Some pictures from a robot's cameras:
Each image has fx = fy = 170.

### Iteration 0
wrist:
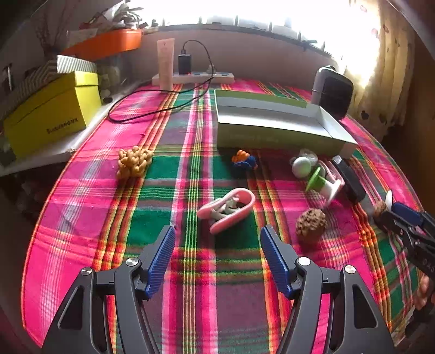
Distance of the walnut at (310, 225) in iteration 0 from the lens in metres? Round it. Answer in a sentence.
The camera is 0.12 m from the walnut at (310, 225) in iteration 0.
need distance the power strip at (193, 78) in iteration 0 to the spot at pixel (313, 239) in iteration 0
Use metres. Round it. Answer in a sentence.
The distance is about 0.50 m.

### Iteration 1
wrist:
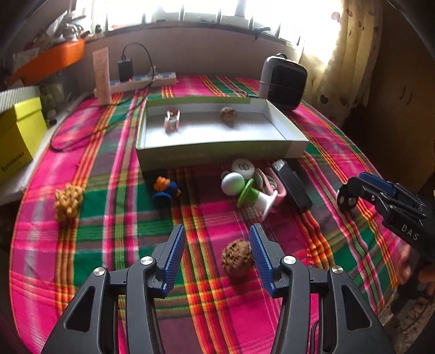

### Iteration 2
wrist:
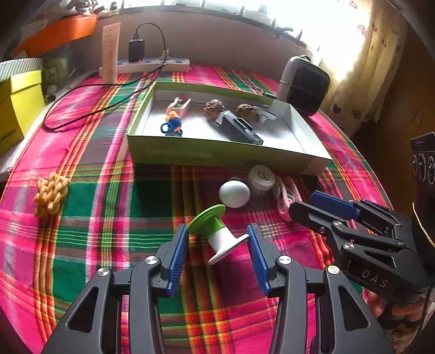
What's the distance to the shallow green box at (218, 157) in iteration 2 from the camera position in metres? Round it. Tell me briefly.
Somewhere near 0.16 m.
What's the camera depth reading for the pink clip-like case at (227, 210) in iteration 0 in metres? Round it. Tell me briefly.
Somewhere near 0.14 m.
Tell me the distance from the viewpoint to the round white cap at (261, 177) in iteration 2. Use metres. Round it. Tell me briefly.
Maybe 0.16 m.
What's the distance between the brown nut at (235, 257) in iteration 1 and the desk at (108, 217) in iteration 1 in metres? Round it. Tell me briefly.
~0.13 m
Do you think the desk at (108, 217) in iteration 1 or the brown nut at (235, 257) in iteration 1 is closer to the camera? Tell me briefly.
the brown nut
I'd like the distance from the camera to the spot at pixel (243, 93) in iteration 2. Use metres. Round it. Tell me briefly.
Depth: 0.25 m.
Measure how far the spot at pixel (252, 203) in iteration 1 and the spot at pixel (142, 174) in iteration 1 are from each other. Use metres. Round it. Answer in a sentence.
The distance is about 0.13 m.
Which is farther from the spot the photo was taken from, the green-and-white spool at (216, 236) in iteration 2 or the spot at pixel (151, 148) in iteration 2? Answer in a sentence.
I'd go with the spot at pixel (151, 148) in iteration 2.
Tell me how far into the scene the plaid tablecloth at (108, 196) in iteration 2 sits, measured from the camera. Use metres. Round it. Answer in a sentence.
The plaid tablecloth at (108, 196) in iteration 2 sits about 0.13 m away.
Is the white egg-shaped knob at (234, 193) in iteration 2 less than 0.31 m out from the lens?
Yes.
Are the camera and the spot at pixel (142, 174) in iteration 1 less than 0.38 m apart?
Yes.
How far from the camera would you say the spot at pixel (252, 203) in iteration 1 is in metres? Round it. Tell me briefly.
0.16 m, roughly.
